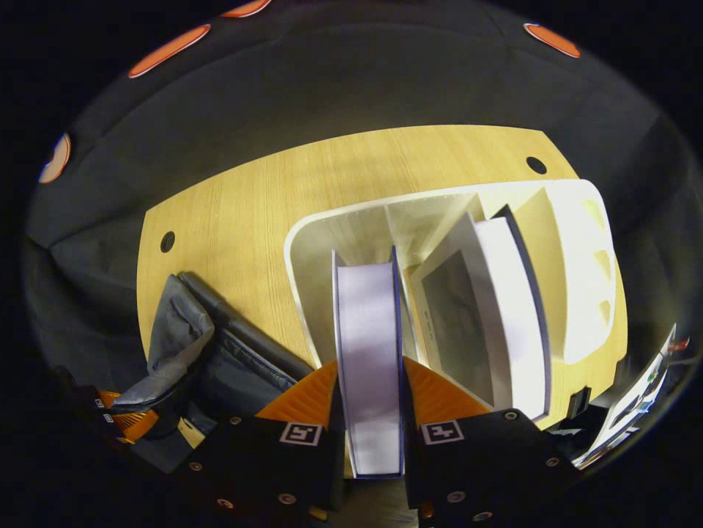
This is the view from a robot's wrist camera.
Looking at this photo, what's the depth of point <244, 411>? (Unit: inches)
10.6

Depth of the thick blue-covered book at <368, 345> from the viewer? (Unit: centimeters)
12.6

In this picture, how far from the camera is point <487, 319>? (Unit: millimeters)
118

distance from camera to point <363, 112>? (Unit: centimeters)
33.6

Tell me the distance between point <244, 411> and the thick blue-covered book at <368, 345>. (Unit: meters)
0.307

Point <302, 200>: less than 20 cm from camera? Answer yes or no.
No

